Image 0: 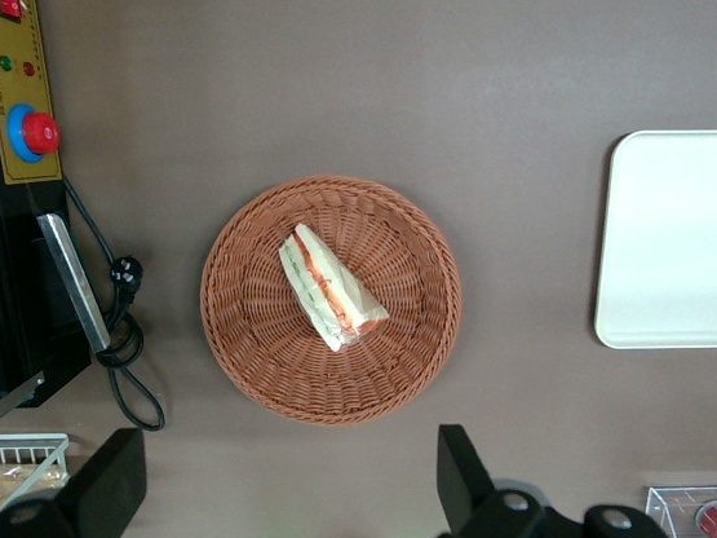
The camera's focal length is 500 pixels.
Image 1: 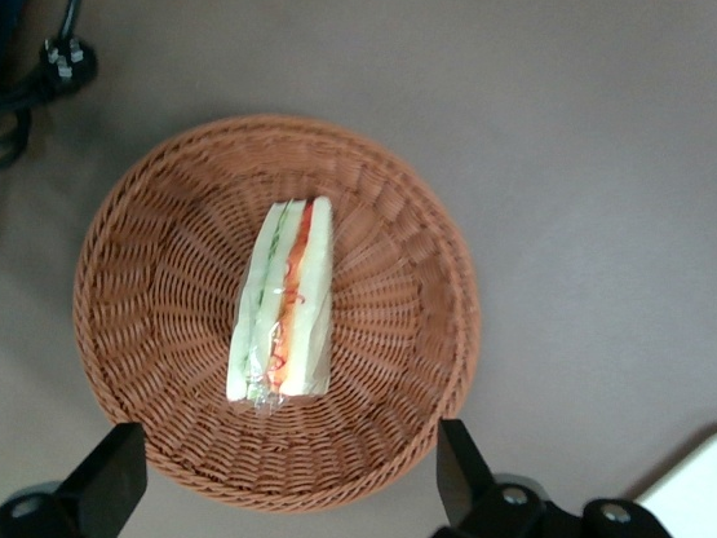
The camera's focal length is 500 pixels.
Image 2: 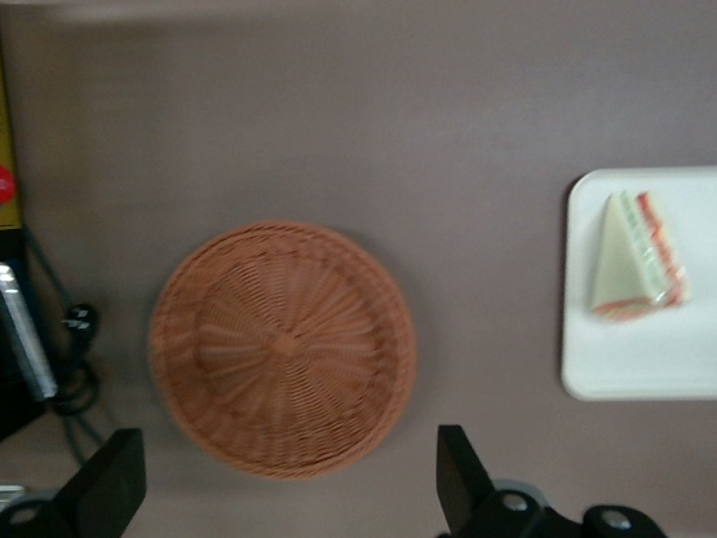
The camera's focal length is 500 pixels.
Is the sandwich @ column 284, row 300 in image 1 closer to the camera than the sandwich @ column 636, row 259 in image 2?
yes
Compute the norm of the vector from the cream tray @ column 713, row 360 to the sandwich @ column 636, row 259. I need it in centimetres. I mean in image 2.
15.8cm
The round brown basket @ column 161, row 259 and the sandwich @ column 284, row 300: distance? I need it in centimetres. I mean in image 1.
14.3cm
